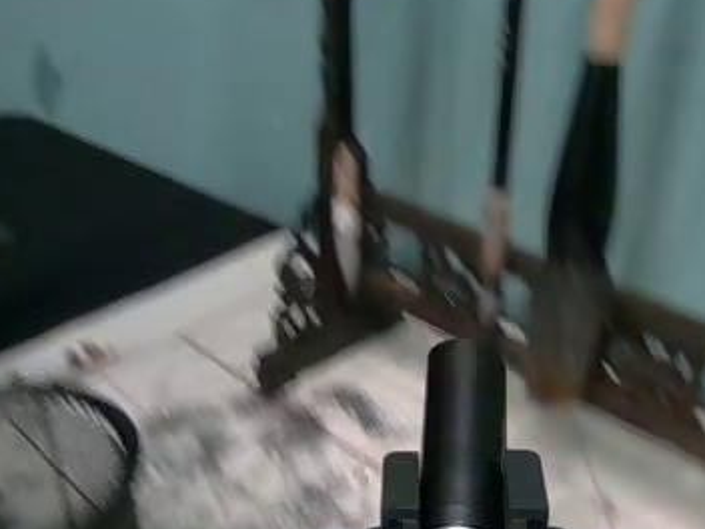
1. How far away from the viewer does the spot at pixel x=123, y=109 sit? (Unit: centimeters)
That's 71.1 centimeters.
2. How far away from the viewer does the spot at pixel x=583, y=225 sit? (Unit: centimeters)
That's 27.0 centimeters.
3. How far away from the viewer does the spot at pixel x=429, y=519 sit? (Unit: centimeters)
That's 15.9 centimeters.
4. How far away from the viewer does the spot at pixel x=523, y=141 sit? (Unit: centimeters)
That's 42.8 centimeters.
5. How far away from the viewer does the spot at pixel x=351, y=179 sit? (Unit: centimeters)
That's 36.7 centimeters.
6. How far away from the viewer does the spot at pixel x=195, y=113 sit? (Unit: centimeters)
That's 63.7 centimeters.
